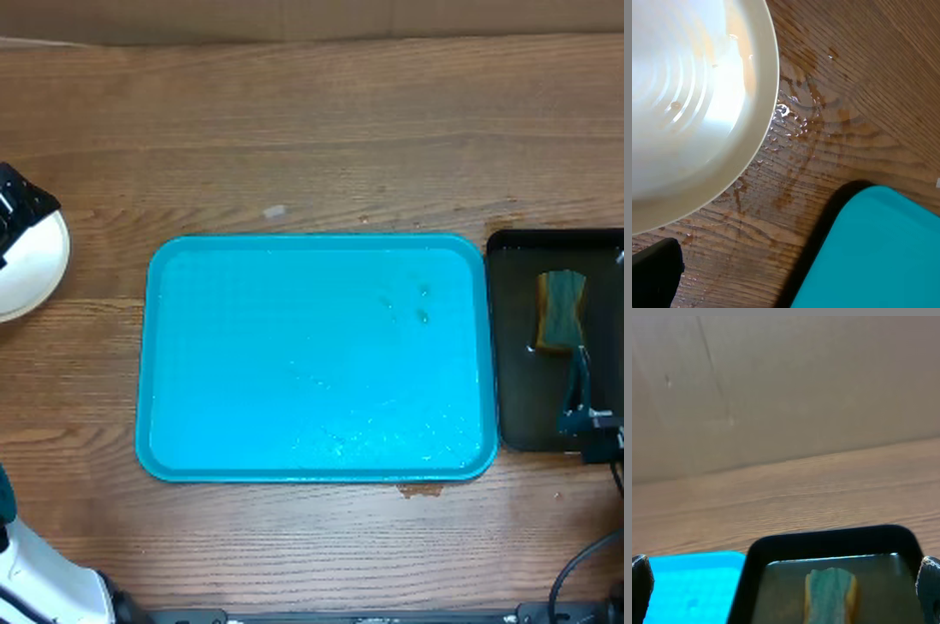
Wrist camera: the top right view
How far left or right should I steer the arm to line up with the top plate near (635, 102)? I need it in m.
Should be 0.108 m left.
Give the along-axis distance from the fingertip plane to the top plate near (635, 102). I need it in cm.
Something like 9.2 cm.
